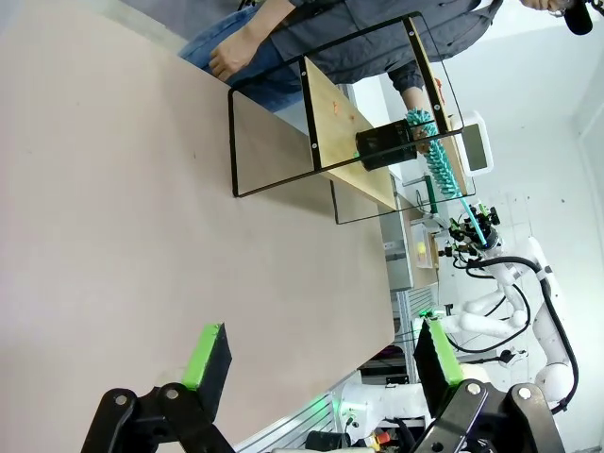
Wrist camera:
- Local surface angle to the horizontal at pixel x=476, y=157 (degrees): 79
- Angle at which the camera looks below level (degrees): 29
